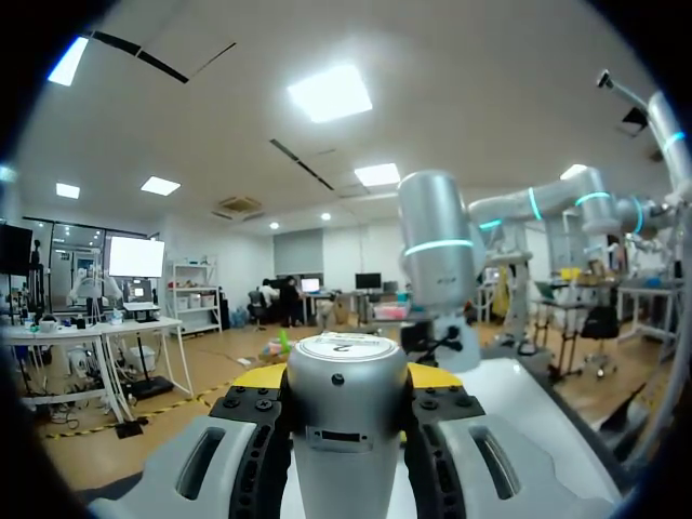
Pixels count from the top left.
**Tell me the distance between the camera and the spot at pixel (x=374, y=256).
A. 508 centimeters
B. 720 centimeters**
A

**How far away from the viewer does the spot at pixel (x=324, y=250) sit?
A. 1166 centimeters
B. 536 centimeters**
B

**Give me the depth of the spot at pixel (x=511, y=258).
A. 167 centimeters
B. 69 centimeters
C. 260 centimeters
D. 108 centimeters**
A

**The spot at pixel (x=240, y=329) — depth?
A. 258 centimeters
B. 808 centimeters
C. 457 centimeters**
C

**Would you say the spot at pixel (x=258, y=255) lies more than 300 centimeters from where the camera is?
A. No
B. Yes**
B

